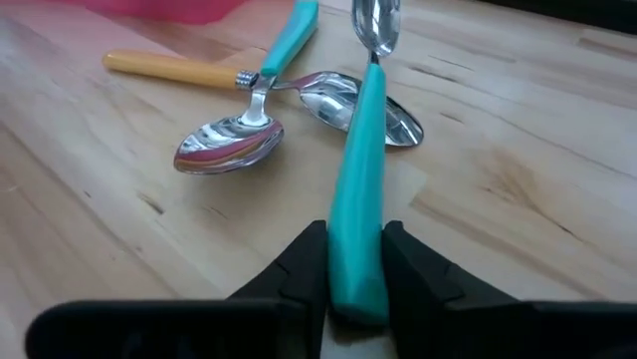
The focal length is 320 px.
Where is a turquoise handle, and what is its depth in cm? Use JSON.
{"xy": [355, 179], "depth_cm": 10.0}
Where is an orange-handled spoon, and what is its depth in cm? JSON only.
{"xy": [189, 70], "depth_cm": 16.4}
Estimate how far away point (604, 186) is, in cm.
11.8
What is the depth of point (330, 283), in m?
0.083
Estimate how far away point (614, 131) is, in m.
0.140
